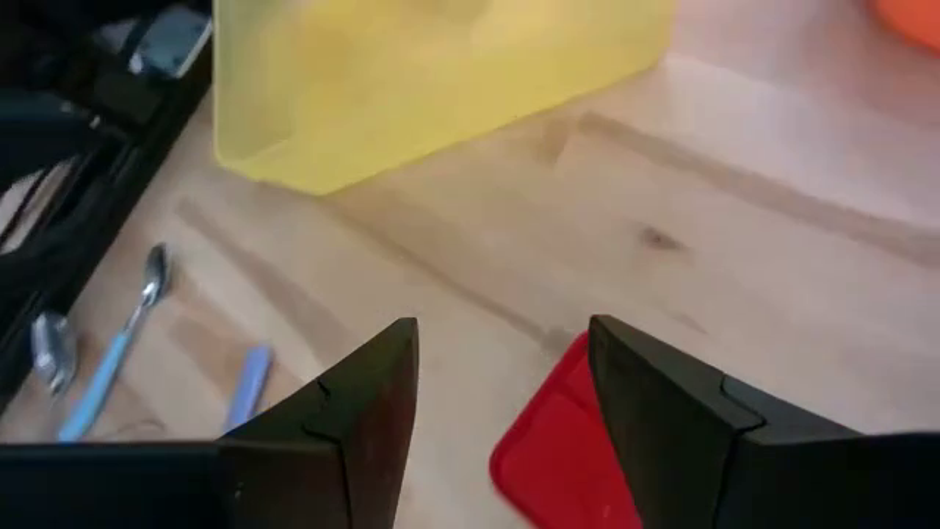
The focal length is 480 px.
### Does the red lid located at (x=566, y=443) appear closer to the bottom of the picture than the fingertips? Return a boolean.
true

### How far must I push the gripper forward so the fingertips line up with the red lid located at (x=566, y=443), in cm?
2.3

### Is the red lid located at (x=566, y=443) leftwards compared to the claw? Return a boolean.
false

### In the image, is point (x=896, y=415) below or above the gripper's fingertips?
below

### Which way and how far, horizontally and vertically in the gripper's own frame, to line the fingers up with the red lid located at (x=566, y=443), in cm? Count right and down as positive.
2.0, 4.8

